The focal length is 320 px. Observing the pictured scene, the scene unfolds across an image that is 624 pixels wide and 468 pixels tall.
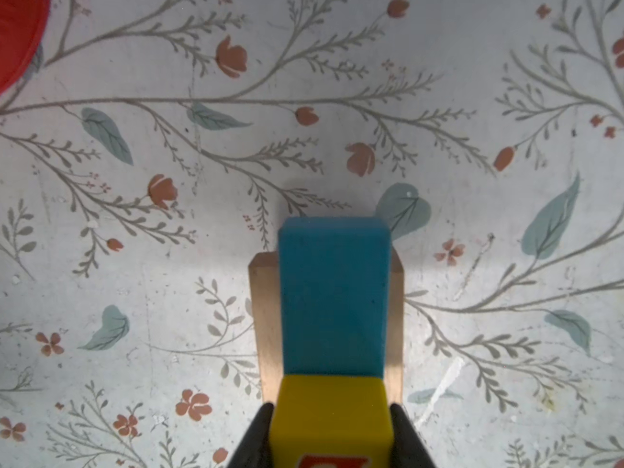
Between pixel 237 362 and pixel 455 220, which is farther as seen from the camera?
pixel 237 362

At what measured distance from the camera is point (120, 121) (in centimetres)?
12.5

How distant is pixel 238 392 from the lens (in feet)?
0.49

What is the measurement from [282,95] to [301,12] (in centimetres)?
2.6

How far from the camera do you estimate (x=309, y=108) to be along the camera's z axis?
118 millimetres

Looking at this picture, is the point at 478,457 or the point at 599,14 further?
the point at 478,457

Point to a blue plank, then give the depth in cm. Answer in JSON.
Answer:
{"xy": [334, 295], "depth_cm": 8.6}

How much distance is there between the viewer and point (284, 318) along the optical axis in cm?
8.9

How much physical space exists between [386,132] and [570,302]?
3.94 inches

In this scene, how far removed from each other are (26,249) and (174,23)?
0.347 ft

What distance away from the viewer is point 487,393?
13.9 cm

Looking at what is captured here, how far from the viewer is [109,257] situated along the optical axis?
5.49 inches

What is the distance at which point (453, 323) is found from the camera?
0.435 feet

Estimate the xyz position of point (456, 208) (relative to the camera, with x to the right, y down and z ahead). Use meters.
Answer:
(0.056, -0.009, 0.121)

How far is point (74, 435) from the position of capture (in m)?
0.17

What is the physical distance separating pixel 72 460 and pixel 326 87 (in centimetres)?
20.7

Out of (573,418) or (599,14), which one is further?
(573,418)

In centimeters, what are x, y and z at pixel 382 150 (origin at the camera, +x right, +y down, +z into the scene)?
(2.6, -2.9, 11.9)
